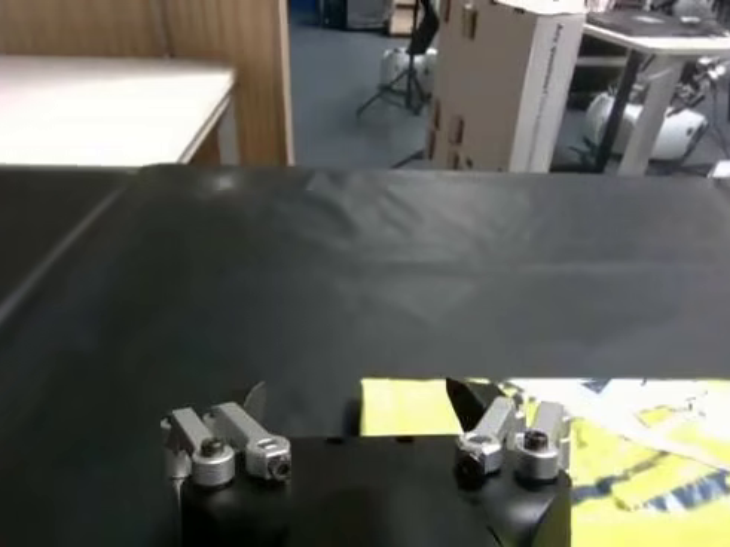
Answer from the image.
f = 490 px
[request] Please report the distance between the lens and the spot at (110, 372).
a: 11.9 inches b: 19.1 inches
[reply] a
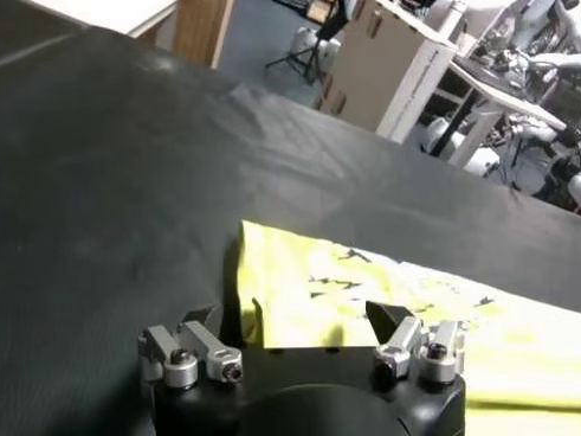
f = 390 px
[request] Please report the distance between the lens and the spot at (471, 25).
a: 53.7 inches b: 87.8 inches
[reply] b
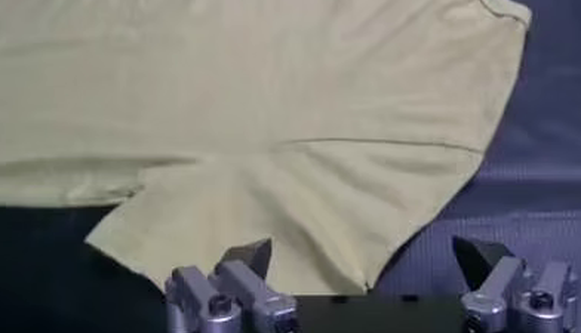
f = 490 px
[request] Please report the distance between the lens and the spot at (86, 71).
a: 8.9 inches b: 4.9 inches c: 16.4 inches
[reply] c
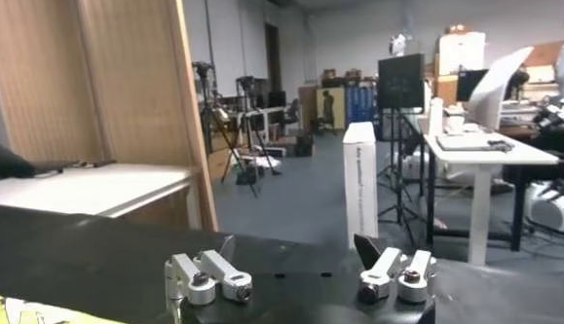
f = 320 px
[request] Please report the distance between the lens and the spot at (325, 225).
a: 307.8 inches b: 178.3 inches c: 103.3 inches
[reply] c
